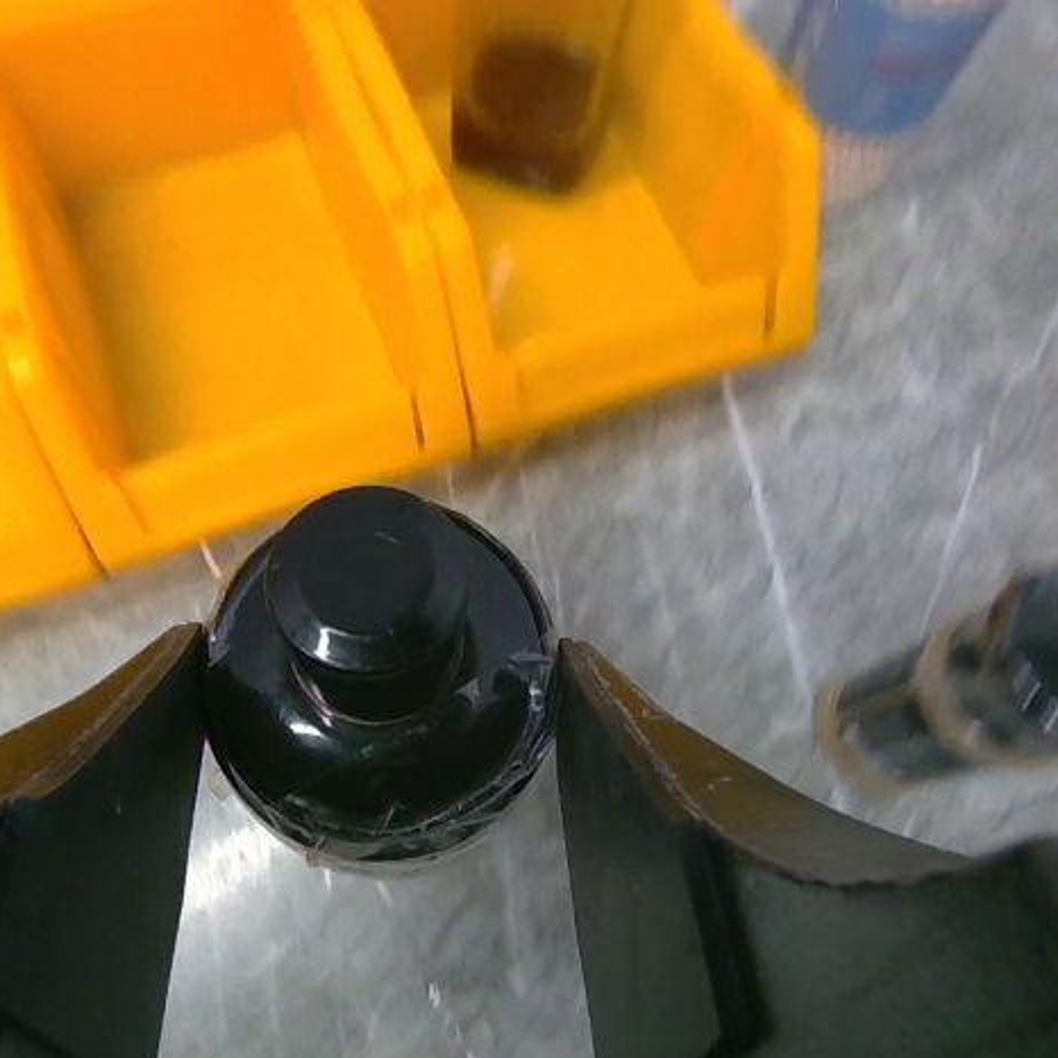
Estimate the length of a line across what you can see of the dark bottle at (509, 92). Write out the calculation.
Real size: about 5.6 cm
Opposite edges: (454, 90), (608, 97)
Size in the image = sqrt((608 - 454)^2 + (97 - 90)^2) = 154 px
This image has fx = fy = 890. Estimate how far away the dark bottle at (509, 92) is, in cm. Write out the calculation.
Distance = focal length * real size / size in the image = 890 * 5.6 / 154 = 32.4 cm
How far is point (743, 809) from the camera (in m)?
0.08
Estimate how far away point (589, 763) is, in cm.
11.6
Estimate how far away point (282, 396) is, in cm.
31.7
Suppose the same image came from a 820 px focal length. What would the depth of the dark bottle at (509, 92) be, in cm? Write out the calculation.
Distance = focal length * real size / size in the image = 820 * 5.6 / 154 = 29.8 cm
